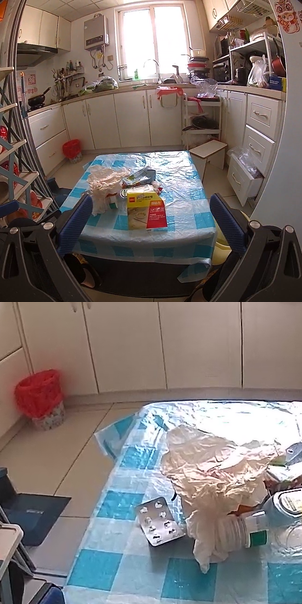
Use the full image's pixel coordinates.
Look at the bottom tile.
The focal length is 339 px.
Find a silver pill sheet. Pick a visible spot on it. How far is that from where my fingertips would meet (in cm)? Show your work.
Where the fingertips would meet: at (198, 579), depth ≈ 13.1 cm
Silver pill sheet: at (160, 522), depth ≈ 43.4 cm
Ahead = object depth − fingertip depth = 43.4 − 13.1 = 30.3 cm
Right of the fingertips ≈ -4.9 cm
Down from the fingertips ≈ 0.5 cm
Total distance = √(ahead² + right² + down²) = √(30.3² + (-4.9)² + 0.5²) = 30.7 cm
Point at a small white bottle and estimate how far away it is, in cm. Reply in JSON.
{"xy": [245, 531], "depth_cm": 36.0}
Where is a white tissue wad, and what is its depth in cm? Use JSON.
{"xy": [208, 530], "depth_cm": 37.0}
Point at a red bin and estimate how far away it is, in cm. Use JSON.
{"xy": [40, 398], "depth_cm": 145.5}
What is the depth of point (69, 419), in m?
1.632
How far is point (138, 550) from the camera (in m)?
0.398
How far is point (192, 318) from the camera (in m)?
1.388
